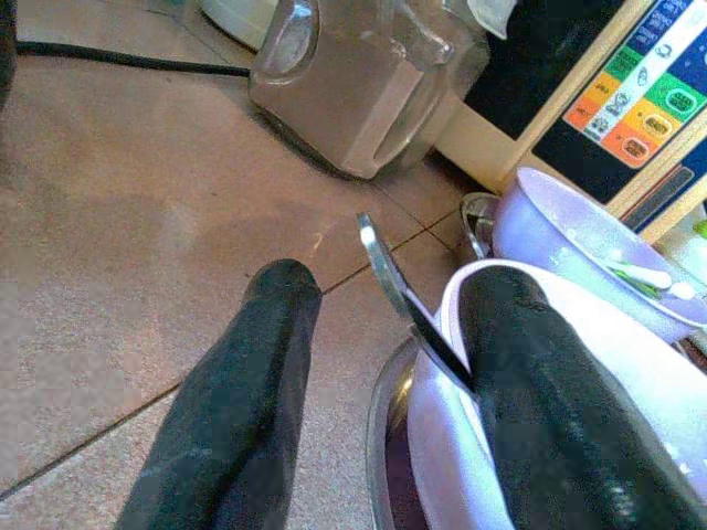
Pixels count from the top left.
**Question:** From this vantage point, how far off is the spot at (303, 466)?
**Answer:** Around 0.140 meters.

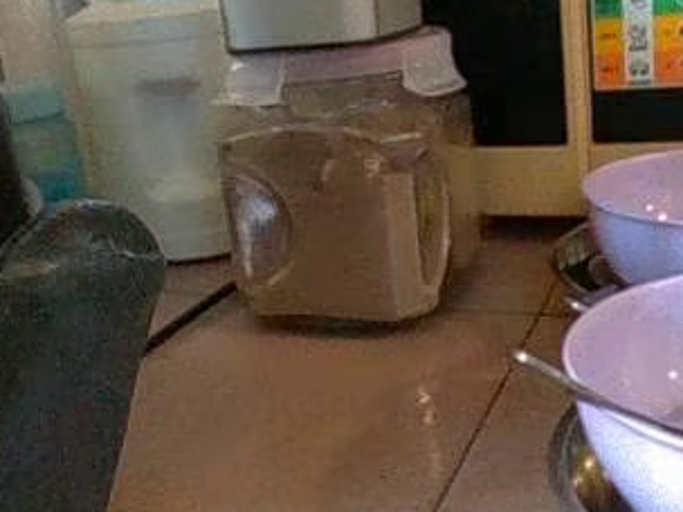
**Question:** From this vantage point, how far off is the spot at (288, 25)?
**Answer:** Around 0.425 meters.

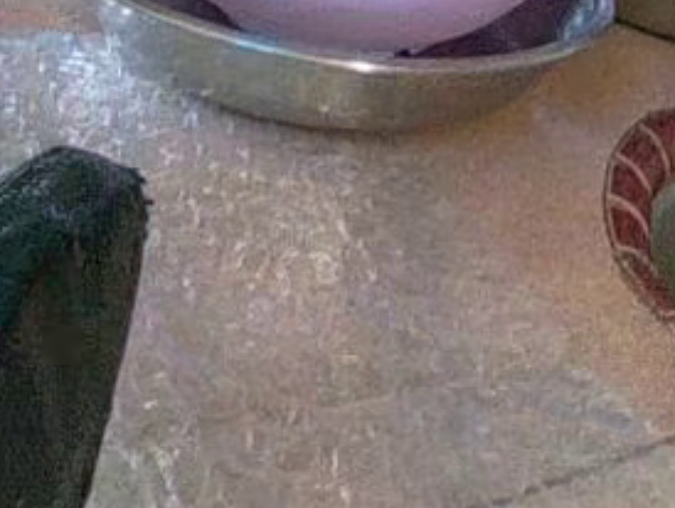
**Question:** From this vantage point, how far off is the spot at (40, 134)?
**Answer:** Around 0.236 meters.

